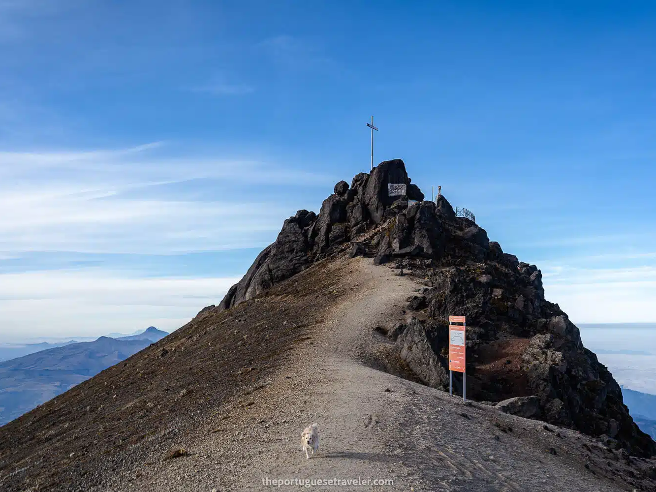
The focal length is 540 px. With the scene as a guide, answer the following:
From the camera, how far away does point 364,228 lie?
62.2 m

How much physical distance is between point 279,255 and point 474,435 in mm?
42663

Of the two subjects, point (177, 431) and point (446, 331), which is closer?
point (177, 431)

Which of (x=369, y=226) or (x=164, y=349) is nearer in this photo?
(x=164, y=349)

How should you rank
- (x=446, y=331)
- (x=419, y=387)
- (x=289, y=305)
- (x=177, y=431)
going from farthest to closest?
(x=289, y=305) → (x=446, y=331) → (x=419, y=387) → (x=177, y=431)

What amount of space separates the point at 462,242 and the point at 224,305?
27611 mm

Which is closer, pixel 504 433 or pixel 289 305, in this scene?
pixel 504 433

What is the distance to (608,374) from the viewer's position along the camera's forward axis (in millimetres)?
44289

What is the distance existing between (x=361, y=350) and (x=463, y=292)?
35.9 ft

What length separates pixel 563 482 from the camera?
18330 mm

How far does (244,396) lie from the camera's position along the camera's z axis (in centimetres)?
2481

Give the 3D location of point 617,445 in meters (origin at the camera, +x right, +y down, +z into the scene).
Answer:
(14.31, 9.87, 26.72)

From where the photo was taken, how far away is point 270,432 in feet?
61.4

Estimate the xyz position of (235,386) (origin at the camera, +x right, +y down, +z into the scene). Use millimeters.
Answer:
(-4634, 7044, 27075)

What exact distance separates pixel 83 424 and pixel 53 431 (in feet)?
9.03

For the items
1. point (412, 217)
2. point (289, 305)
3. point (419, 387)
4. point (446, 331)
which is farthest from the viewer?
point (412, 217)

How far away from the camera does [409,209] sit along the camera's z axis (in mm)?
54910

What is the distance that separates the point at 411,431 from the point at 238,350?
19.5 meters

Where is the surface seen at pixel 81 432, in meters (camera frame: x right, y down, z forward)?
(-12.84, 9.75, 28.20)

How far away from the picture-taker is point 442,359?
30.4 m

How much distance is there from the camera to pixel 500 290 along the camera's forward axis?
44161 millimetres

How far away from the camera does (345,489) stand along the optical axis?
13.6 meters

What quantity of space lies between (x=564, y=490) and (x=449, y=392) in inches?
430
